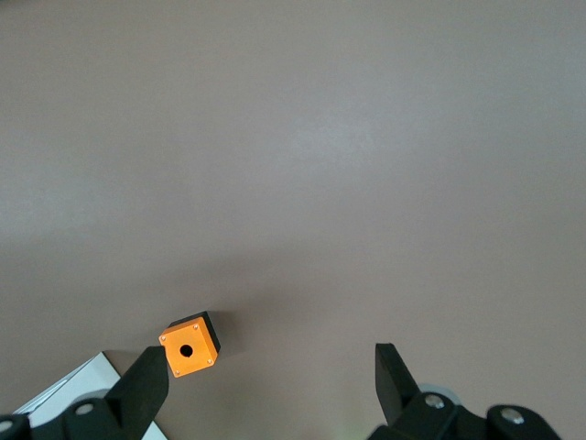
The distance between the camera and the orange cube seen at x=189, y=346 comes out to 23.2 in.
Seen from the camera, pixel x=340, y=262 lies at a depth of 25.2 in.
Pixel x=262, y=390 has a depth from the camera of 26.1 in.
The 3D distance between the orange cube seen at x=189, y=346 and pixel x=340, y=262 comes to 11.6 in.
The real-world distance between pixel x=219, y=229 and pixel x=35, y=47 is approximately 17.3 in.
